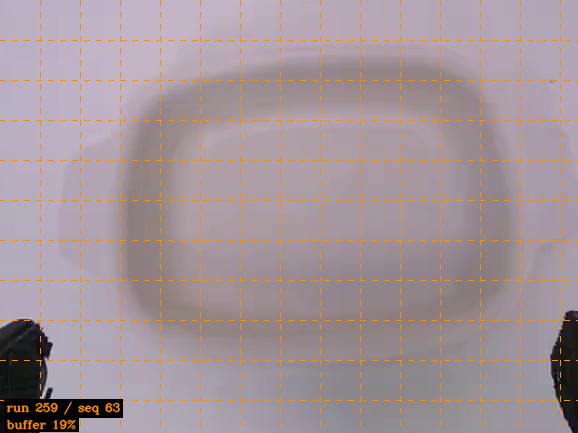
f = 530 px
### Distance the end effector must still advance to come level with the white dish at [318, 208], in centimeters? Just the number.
16.7

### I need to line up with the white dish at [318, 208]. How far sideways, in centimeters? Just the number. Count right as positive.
0.9

